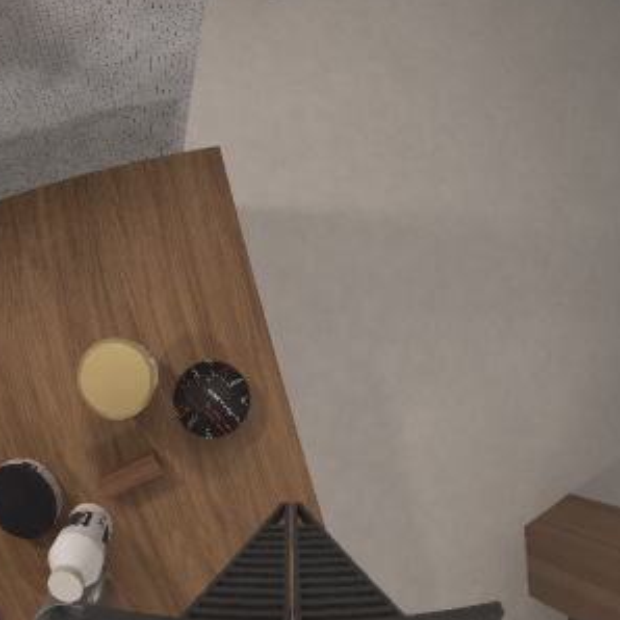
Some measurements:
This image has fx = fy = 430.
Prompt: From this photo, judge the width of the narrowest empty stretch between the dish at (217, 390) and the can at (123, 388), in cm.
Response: about 2 centimetres

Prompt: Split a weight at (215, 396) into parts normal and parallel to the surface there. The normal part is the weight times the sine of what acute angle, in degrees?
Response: about 90°

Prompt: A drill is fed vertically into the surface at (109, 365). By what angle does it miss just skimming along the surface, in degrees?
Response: about 90°

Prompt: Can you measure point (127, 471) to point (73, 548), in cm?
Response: about 11 centimetres

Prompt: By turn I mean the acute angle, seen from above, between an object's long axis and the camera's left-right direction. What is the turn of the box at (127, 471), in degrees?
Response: about 27°

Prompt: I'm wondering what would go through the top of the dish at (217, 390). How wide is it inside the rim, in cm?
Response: about 8 centimetres

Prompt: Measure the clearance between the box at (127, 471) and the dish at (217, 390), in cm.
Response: about 4 centimetres

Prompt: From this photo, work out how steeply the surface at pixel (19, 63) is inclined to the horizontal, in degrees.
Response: about 90°

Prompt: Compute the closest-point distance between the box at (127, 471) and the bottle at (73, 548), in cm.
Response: about 2 centimetres

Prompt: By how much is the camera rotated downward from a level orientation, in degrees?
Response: about 70°

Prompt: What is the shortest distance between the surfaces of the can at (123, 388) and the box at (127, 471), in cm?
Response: about 5 centimetres

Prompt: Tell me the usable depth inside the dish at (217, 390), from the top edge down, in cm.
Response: about 3 centimetres

